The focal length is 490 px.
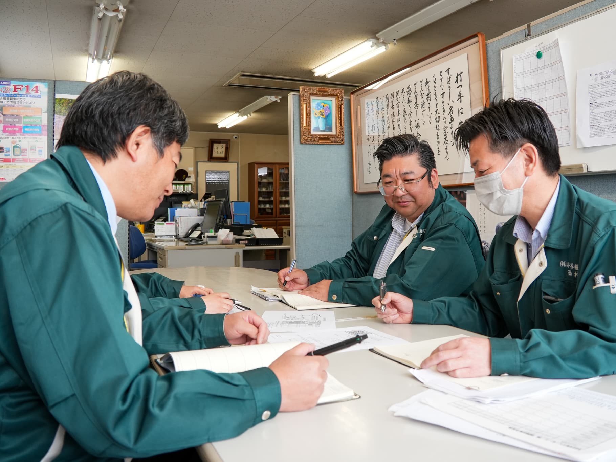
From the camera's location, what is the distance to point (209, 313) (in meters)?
1.45

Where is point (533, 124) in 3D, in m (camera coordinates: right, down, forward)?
(0.61, -0.29, 1.31)

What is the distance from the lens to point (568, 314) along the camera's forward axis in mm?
1182

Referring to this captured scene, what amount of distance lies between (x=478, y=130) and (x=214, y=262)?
11.5 feet

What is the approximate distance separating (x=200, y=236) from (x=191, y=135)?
5.48 metres

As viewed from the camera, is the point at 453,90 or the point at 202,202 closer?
the point at 453,90

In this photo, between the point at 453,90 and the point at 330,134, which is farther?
the point at 330,134

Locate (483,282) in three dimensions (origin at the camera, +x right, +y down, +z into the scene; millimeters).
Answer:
(547, 161, 1518)

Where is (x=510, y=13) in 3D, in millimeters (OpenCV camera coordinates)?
(1881, -2014, 4512)

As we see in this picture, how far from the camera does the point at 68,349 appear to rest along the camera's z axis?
0.69 m

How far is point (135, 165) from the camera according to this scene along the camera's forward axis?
0.95 m

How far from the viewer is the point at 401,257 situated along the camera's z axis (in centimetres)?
215

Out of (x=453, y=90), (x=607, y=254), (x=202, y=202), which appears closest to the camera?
(x=607, y=254)

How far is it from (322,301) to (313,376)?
3.43 feet

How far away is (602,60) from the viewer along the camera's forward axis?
5.84 ft

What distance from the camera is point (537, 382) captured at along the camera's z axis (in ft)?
3.15

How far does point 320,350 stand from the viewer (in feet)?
3.60

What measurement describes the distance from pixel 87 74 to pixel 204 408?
6664 millimetres

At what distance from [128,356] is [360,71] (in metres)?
6.11

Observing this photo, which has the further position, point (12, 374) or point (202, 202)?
point (202, 202)

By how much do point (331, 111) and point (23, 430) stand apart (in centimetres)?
308

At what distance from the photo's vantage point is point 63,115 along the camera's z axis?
292cm

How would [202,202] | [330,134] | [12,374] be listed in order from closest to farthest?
[12,374], [330,134], [202,202]
